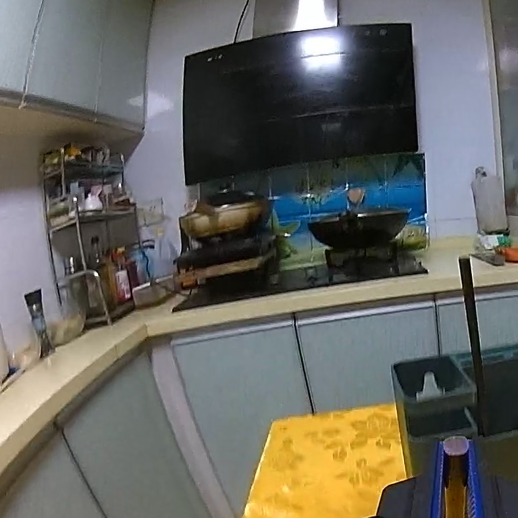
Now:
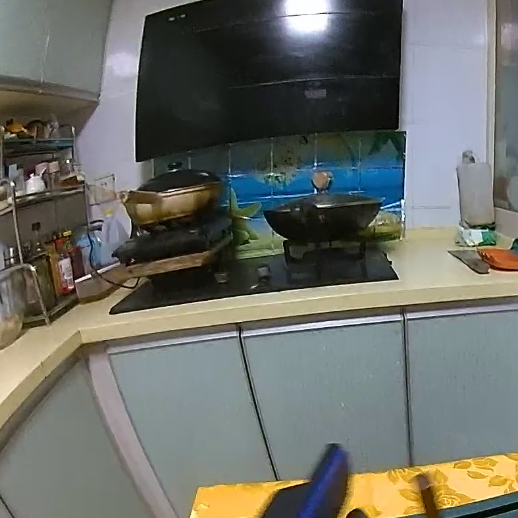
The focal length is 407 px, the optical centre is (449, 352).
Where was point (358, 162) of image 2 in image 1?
[384, 181]
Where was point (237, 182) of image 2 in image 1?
[277, 203]
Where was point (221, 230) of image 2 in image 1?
[268, 242]
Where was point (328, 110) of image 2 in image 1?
[356, 137]
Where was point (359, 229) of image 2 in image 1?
[390, 237]
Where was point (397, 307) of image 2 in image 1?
[429, 294]
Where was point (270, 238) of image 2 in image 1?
[309, 252]
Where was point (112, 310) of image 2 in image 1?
[174, 309]
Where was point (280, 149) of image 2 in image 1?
[315, 173]
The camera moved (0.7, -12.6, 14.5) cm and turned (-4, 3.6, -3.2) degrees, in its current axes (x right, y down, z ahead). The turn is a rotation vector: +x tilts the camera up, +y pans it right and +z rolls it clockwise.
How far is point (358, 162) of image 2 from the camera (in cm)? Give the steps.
Same point in image 1: (384, 181)
Lens distortion: too large to triangulate
Depth ≈ 120.5 cm
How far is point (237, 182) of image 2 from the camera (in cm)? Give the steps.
Same point in image 1: (277, 203)
Lens distortion: too large to triangulate
Depth ≈ 111.1 cm
